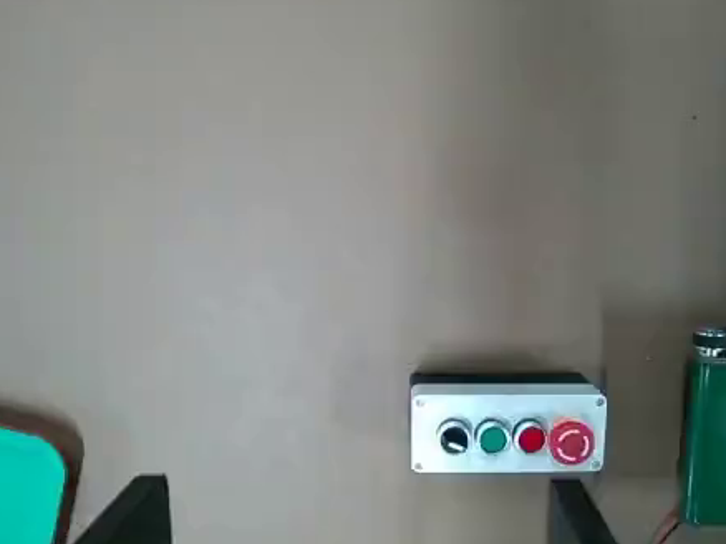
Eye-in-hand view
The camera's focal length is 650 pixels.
> I'd like to know the width of the red button @ <572, 443>.
a) 3.7 cm
b) 8.0 cm
c) 5.4 cm
d) 2.5 cm
a
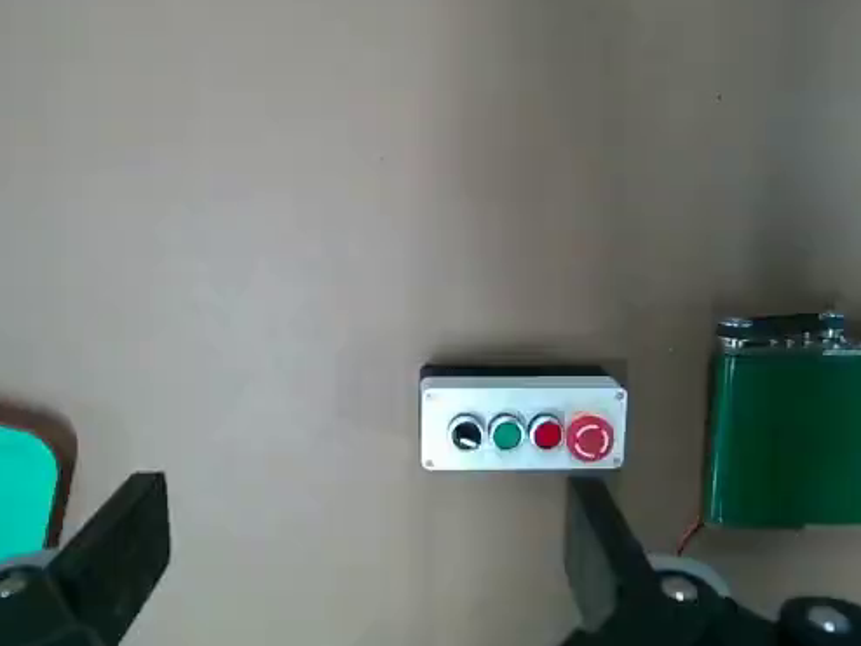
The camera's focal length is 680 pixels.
> I'd like to know the width of the white control box @ <483, 422>.
a) 1.8 cm
b) 0.9 cm
c) 3.8 cm
d) 7.9 cm
d
